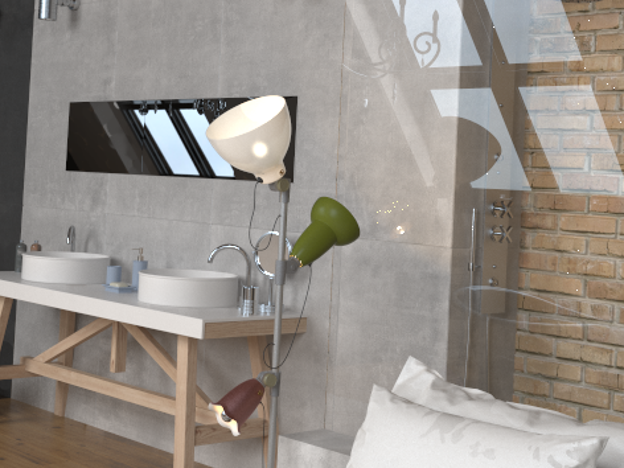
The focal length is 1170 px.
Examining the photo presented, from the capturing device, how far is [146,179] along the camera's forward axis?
19.2ft

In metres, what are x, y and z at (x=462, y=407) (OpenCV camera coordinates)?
(0.40, 0.46, 3.19)

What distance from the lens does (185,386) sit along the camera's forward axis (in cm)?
481

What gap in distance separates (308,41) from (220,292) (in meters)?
1.14

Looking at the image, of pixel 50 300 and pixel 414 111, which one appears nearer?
pixel 414 111

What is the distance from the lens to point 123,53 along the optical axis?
601 centimetres

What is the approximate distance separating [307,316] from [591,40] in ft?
6.92

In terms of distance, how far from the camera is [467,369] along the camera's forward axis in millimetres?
3582

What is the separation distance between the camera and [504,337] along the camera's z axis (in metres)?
3.48

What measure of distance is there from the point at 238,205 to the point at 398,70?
1718 millimetres

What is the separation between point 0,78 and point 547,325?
417cm

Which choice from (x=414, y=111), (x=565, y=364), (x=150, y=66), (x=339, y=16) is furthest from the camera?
(x=150, y=66)

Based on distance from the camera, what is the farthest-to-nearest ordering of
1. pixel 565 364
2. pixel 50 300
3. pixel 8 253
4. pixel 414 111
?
pixel 8 253
pixel 50 300
pixel 414 111
pixel 565 364

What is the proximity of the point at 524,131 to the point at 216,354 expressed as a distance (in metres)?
2.43

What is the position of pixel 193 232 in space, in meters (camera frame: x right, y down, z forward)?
(-0.56, -0.01, 5.57)

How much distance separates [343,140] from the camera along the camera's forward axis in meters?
3.97

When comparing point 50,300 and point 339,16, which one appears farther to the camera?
point 50,300

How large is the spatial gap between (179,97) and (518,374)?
2760 mm

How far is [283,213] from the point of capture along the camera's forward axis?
3.64 meters

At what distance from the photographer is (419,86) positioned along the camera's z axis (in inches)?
146

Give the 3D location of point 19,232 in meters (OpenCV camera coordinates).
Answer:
(-1.68, -0.01, 6.73)

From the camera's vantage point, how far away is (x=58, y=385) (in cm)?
633
